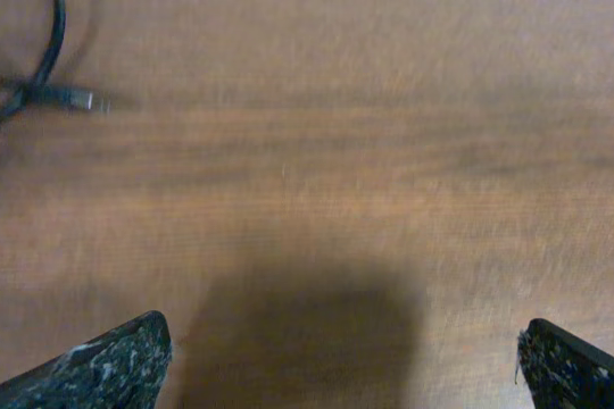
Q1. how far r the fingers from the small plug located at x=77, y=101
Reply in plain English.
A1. That's about 5.1 inches.

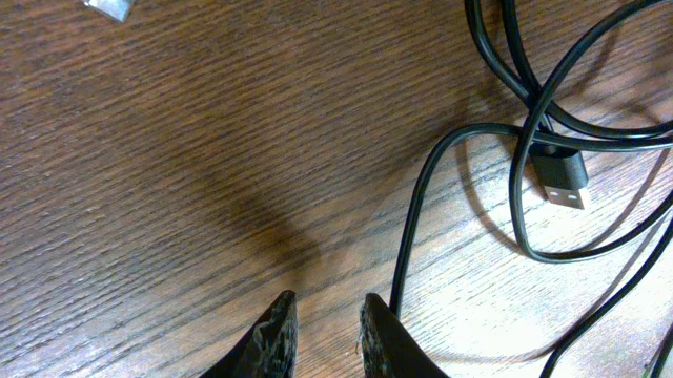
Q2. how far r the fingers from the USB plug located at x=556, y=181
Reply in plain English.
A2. That's about 3.5 inches.

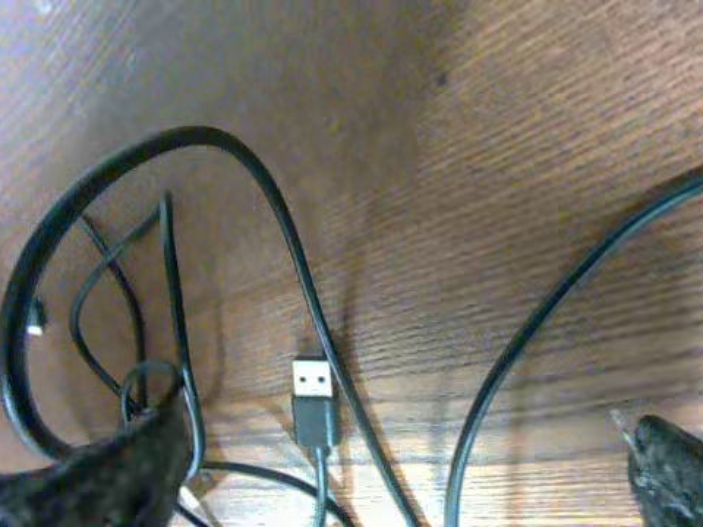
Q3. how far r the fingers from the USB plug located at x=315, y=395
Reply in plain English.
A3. That's about 2.7 inches.

